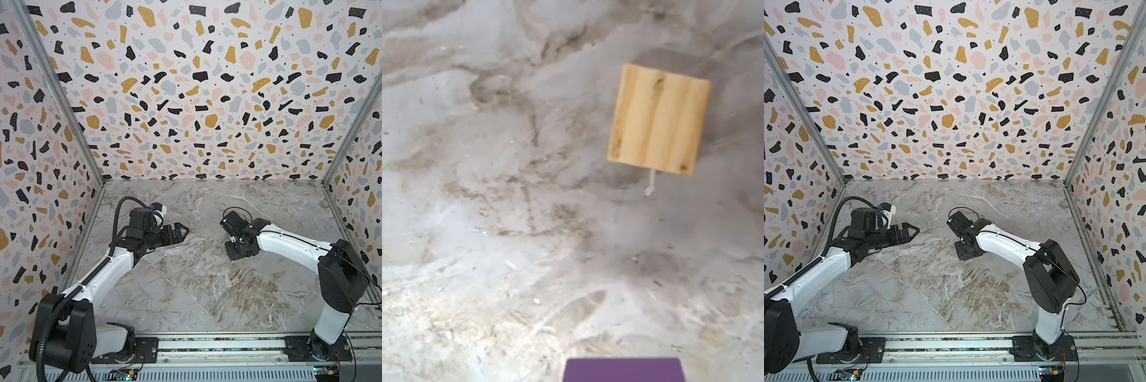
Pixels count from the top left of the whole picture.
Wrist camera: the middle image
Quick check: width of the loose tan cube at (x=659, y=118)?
30 millimetres

